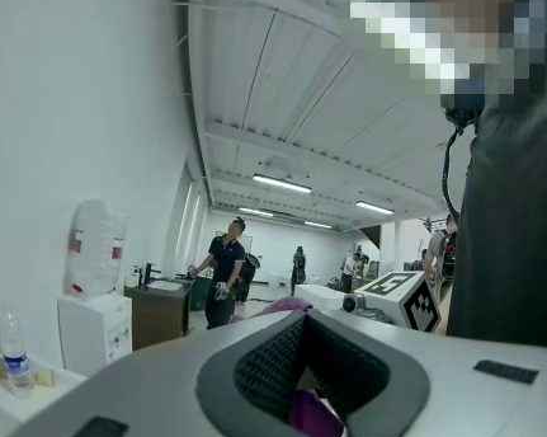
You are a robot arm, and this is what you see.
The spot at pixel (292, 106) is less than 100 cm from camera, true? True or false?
False

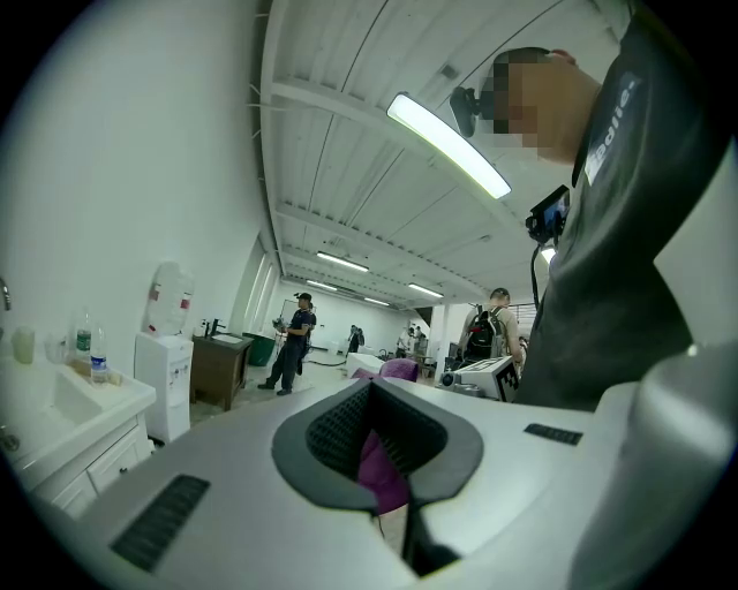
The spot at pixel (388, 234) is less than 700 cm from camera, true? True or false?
True

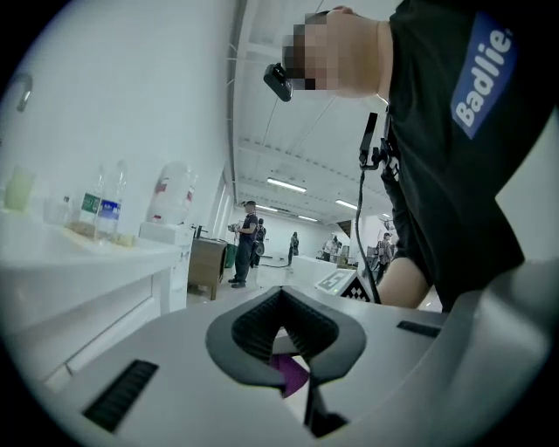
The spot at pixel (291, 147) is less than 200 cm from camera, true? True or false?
False

